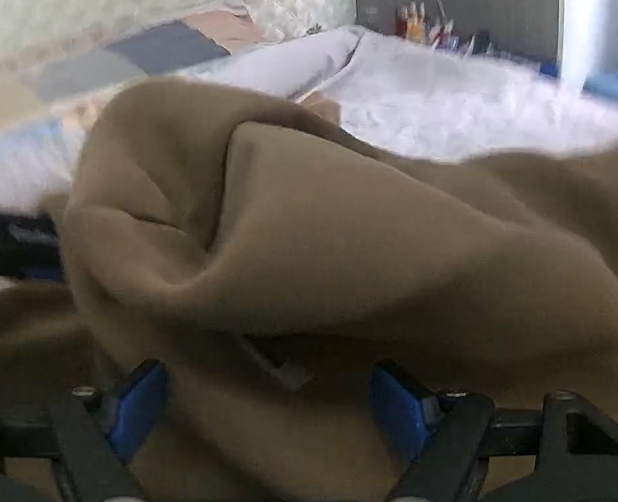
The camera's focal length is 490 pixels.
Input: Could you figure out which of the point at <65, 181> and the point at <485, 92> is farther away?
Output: The point at <485, 92>
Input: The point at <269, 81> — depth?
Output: ~690 mm
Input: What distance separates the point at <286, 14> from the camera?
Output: ~1128 mm
